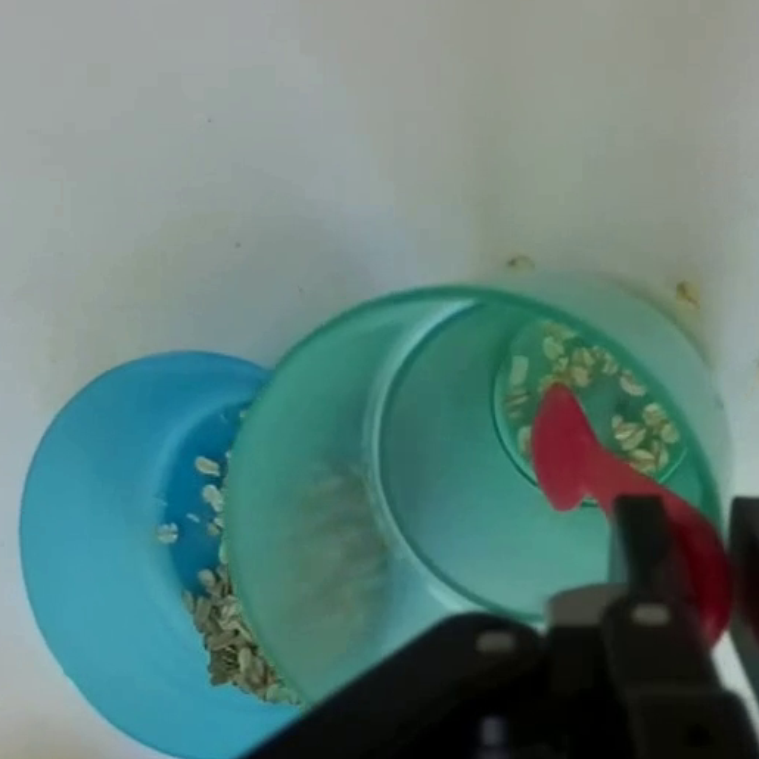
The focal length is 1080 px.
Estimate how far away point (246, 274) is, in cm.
34.1
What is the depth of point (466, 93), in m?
0.314
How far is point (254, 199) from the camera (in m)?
0.337
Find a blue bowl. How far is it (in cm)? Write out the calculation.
Position in the image: (89, 557)
Edge pixels: (138, 360), (164, 753)
Size in the image = √((164 - 138)² + (753 - 360)²) = 394 px
Real size ≈ 11.6 cm
Depth = focal length · real size / size in the image = 1080 · 11.6 / 394 = 31.8 cm
